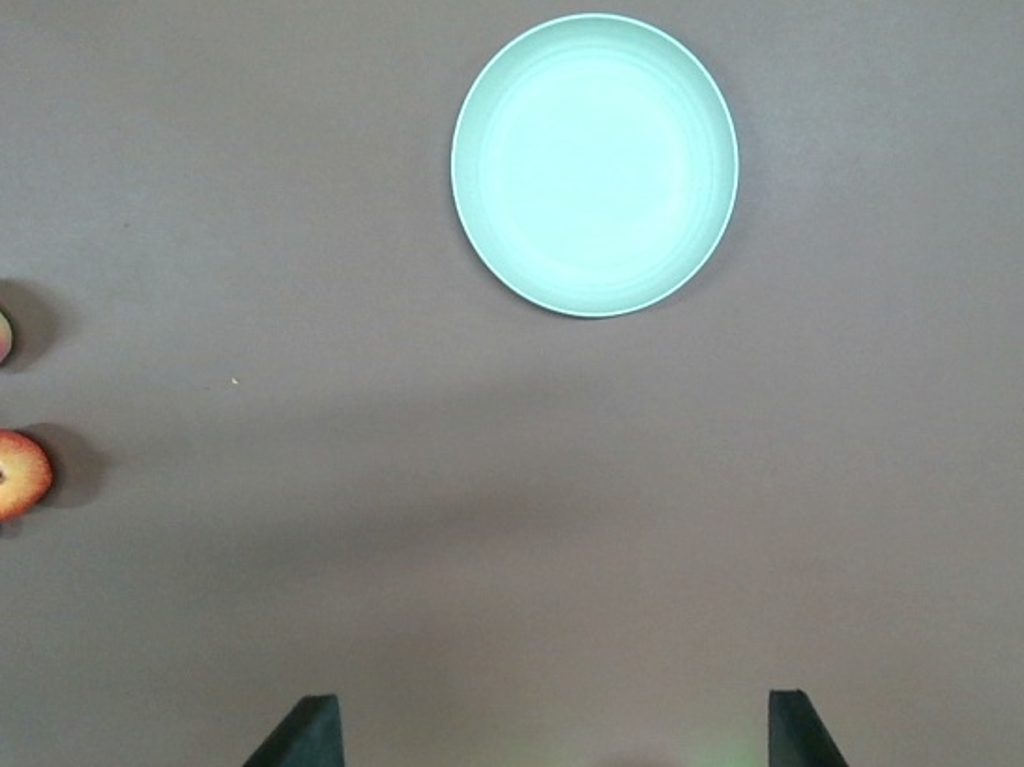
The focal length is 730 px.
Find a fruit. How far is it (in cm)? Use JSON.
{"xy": [27, 476], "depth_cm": 58.6}
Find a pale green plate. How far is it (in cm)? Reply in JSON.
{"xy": [592, 167], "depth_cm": 58.2}
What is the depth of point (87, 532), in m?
0.653
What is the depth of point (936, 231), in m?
0.602
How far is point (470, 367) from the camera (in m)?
0.624
